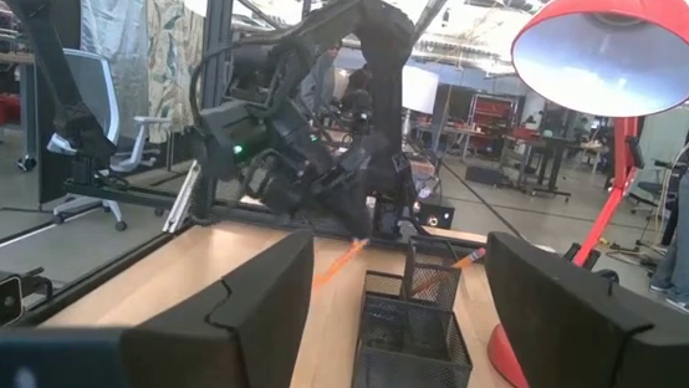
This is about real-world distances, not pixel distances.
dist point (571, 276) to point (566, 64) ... 0.29 meters
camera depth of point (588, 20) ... 0.29 meters
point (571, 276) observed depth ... 0.08 meters
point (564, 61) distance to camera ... 0.31 meters
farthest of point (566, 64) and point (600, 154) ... point (600, 154)
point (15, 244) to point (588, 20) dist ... 3.12 meters
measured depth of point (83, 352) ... 0.04 meters
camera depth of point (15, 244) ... 2.49 meters
